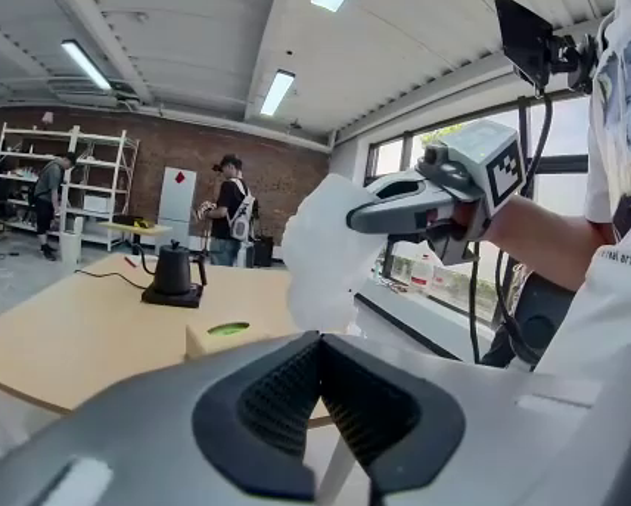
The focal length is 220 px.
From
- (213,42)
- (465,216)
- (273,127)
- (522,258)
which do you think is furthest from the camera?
(273,127)

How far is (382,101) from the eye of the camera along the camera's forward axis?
262.2cm

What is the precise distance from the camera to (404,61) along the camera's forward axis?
5.605 feet

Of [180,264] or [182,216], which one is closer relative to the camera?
[180,264]

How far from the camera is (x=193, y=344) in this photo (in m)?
0.440

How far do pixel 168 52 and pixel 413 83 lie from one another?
10.098ft

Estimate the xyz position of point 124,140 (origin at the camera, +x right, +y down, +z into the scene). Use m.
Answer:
(-3.158, -1.745, 2.706)

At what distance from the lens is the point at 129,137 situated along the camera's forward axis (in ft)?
10.047

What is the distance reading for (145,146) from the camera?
322.9 centimetres

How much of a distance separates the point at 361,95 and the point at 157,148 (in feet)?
12.062

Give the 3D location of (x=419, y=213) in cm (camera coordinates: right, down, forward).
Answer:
(9.7, -3.6, 19.4)

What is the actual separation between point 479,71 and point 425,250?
2.064 meters

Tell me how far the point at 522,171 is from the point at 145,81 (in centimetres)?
453.7

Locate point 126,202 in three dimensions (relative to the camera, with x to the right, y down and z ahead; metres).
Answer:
(-3.426, -0.816, 3.248)

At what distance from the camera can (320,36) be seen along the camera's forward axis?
155.2 centimetres

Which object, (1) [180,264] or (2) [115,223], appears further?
(2) [115,223]

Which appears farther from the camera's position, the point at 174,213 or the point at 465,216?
the point at 174,213

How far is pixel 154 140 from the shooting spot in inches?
128.51

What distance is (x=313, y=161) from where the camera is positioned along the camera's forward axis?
4462 mm

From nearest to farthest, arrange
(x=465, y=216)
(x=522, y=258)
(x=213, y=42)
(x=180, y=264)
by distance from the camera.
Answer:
(x=465, y=216), (x=522, y=258), (x=180, y=264), (x=213, y=42)

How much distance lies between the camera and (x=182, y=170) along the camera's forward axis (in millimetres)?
3170

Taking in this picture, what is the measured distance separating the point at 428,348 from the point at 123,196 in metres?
5.175

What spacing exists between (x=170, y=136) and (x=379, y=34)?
12.580 ft
